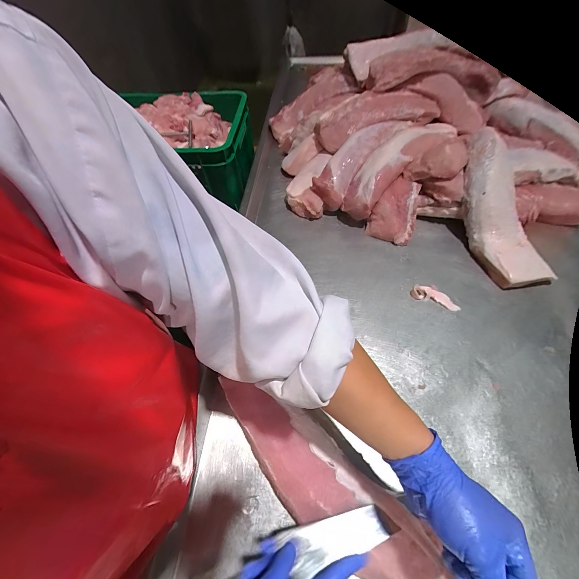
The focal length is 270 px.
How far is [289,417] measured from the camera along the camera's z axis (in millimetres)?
428

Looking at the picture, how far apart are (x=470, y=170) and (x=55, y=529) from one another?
99.6cm

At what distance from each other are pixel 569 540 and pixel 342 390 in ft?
1.437

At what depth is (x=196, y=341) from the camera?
0.251 metres

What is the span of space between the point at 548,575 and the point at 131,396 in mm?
579

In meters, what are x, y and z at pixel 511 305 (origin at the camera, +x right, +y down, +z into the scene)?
(0.513, 0.037, 0.616)

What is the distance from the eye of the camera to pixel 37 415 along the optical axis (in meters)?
0.160

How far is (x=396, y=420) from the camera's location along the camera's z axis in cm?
26.9

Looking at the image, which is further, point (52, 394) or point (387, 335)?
point (387, 335)

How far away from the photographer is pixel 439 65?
46.28 inches

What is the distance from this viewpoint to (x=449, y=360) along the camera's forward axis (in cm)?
53.7

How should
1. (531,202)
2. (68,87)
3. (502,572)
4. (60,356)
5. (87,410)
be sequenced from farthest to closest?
(531,202) > (502,572) > (87,410) > (60,356) > (68,87)

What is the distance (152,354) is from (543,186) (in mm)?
1146

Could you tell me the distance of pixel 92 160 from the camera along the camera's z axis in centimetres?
15.3

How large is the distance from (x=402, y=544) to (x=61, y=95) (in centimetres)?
54.0

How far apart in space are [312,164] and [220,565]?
0.948 metres

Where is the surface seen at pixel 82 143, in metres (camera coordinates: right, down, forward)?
(-0.116, -0.082, 0.149)

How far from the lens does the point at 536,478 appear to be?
420 millimetres

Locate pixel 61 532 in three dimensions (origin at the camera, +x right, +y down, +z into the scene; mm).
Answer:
(-149, 158, 174)

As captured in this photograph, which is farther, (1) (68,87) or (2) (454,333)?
(2) (454,333)

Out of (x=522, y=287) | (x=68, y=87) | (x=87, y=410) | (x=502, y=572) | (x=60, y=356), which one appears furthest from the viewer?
(x=522, y=287)

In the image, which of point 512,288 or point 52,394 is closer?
point 52,394

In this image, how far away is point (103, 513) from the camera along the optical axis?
8.04 inches
